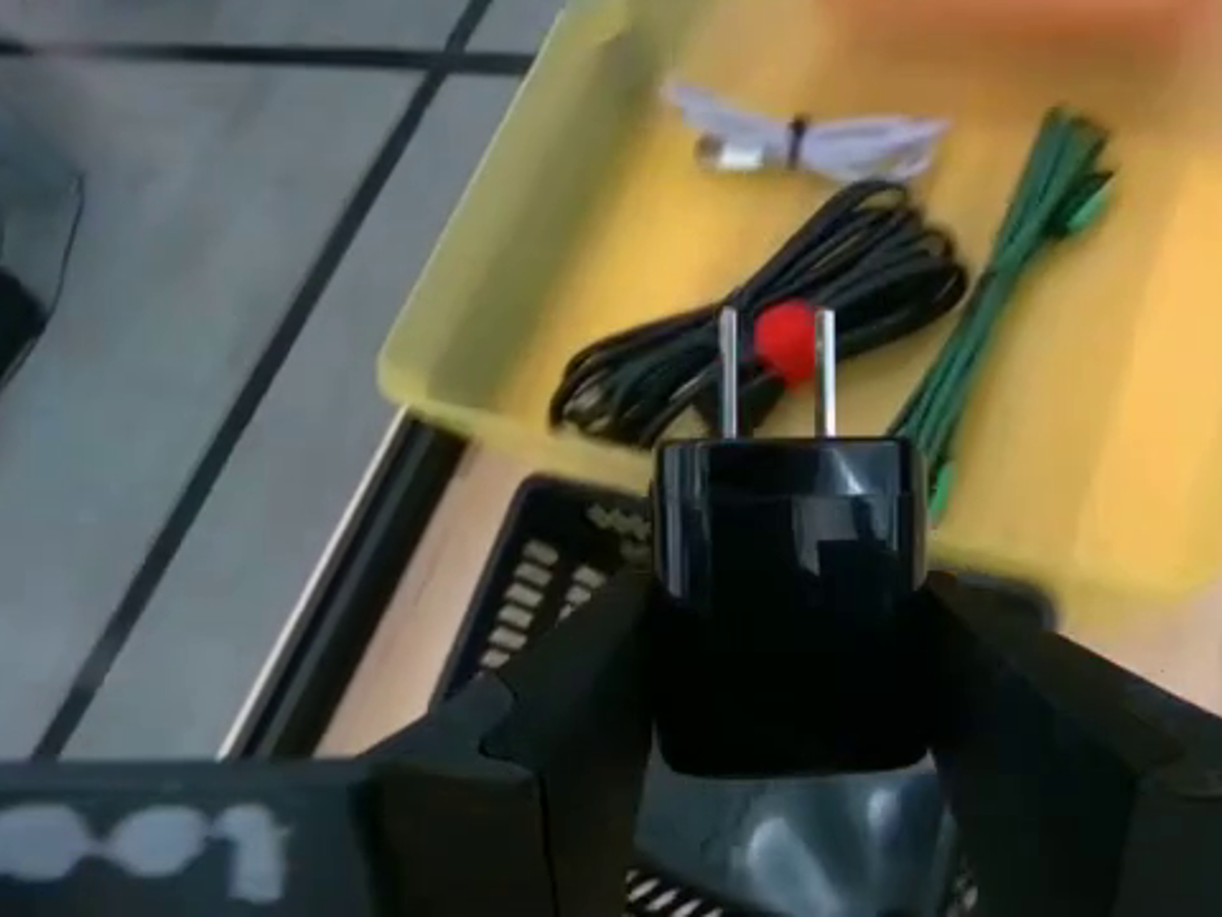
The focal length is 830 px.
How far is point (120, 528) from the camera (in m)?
1.76
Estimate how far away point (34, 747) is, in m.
1.60
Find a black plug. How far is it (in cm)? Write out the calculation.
Location: (790, 513)
Endpoints: (655, 543), (922, 543)
Apparent span = 922 - 655 = 267 px
Real span ~ 3.0 cm
Depth = focal length * real span / apparent span = 830 * 3.0 / 267 = 9.3 cm
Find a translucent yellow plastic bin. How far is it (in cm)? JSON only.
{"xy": [602, 238], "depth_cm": 34.3}
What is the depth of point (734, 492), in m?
0.09
